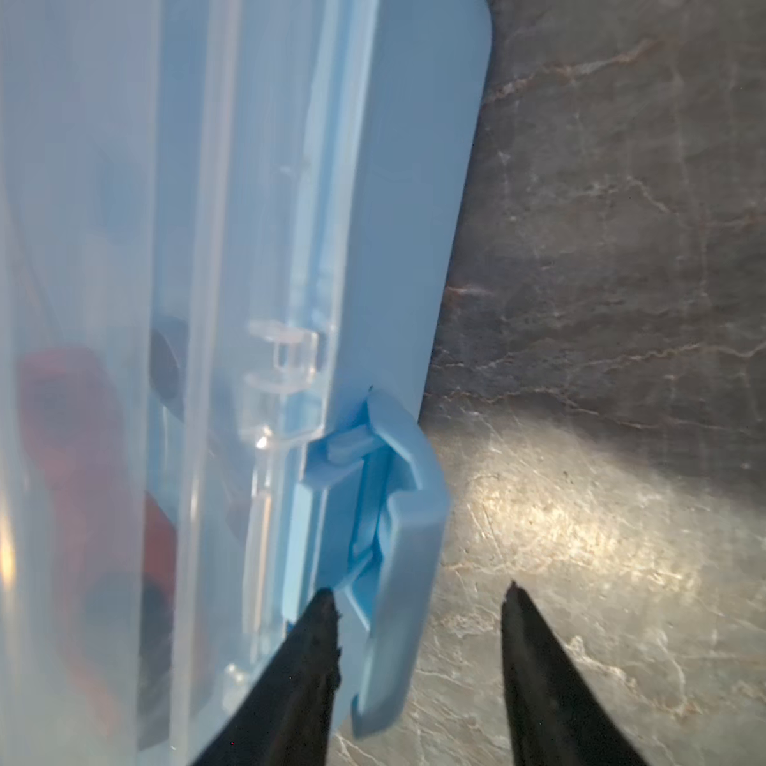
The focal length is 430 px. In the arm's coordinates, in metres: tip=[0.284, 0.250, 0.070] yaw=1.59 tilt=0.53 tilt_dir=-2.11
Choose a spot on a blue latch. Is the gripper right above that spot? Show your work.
Blue latch: at (355, 556)
Spot straight below the gripper: (416, 619)
Gap right in the picture: about -0.018 m
Gap up in the picture: about 0.007 m
Picture right, in the arm's axes = (cos(yaw), sin(yaw)) = (cos(1.59), sin(1.59)) = (-0.019, 1.000)
Picture up, in the arm's axes = (-sin(yaw), cos(yaw)) = (-1.000, -0.019)
Move = gap right * picture right + gap up * picture up = -0.018 * (-0.019, 1.000) + 0.007 * (-1.000, -0.019) = (-0.007, -0.018) m
Goal = tip + move = (0.284, 0.250) + (-0.007, -0.018) = (0.277, 0.232) m
Length of the move = sqrt((-0.007)^2 + (-0.018)^2) = 0.019 m
Lined up (within 0.02 m)? 0.019 < 0.02, so yes
